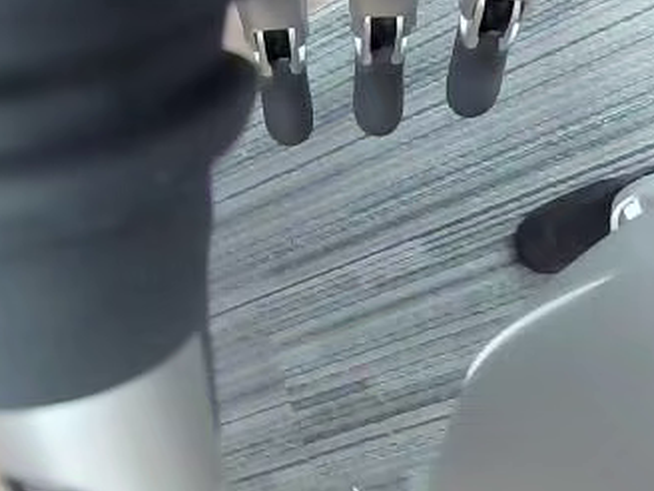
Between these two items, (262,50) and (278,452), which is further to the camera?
(278,452)

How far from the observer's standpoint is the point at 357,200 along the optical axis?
620 mm

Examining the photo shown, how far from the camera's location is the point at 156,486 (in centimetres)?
7.5

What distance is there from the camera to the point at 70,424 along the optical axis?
0.216ft

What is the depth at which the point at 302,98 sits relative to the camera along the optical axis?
0.193m

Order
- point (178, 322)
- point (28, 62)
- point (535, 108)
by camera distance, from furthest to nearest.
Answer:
1. point (535, 108)
2. point (178, 322)
3. point (28, 62)

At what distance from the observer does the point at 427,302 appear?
1.956 ft

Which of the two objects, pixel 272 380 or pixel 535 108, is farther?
pixel 272 380

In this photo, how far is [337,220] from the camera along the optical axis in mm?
626

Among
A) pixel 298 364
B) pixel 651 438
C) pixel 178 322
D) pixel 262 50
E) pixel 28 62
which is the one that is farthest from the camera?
pixel 298 364

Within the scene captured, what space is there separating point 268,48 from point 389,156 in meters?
0.449

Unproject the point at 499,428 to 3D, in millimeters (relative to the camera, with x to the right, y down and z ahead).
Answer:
(34, 36, 118)

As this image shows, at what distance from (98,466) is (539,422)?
0.080 meters

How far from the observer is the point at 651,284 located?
0.432 feet

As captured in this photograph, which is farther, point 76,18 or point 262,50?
point 262,50

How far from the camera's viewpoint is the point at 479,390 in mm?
132

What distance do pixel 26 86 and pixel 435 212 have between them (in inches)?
22.36

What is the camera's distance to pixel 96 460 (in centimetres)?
6.9

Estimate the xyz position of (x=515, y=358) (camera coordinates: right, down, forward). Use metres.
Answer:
(0.041, 0.025, 0.132)

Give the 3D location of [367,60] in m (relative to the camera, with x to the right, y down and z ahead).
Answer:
(0.013, -0.058, 0.190)

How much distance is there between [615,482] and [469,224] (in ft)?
1.658

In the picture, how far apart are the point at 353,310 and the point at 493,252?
15.0 centimetres

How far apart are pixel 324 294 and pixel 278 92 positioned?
0.453 meters
